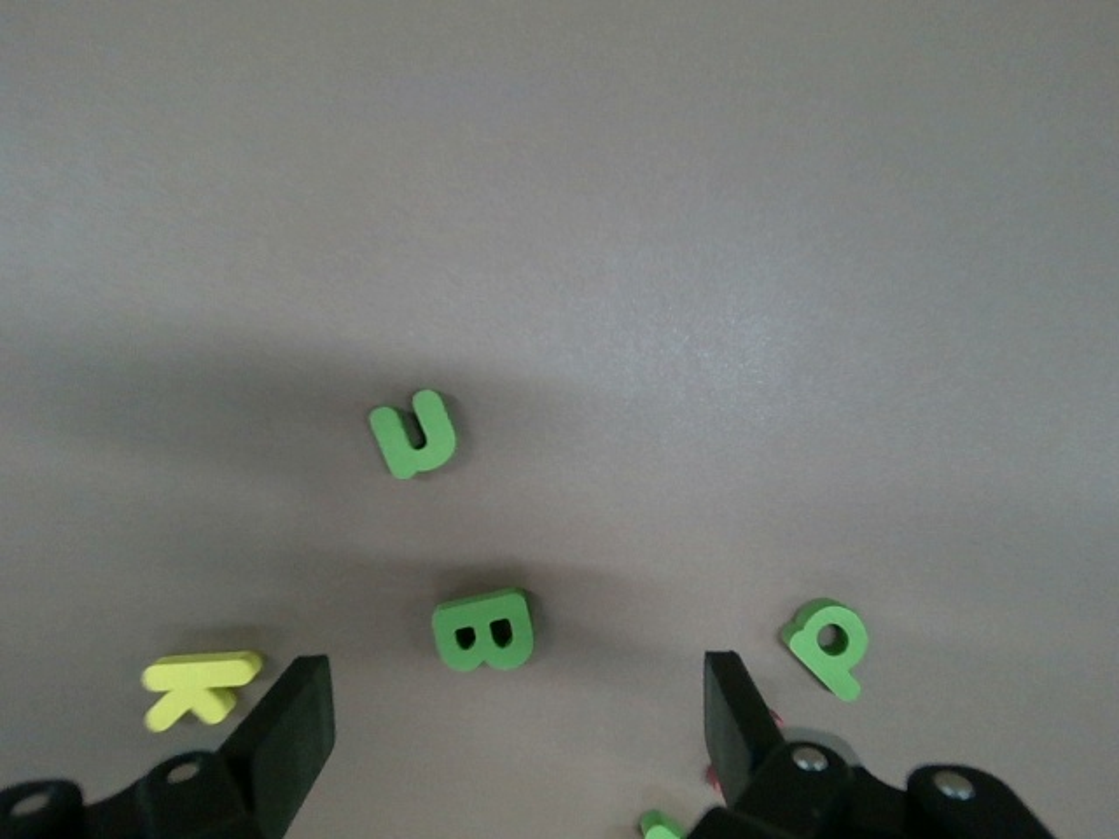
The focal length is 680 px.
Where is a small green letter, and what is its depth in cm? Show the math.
Position in the image: (829, 663)
Edges: (810, 670), (861, 620)
Apparent span = sqrt((861 - 810)^2 + (670 - 620)^2) = 71 px
Physical span ≈ 2.4 cm
Depth = focal length * physical span / apparent span = 680 * 2.4 / 71 = 23.0 cm
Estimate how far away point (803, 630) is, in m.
0.227
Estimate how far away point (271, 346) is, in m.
0.214
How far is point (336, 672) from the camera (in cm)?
22.4
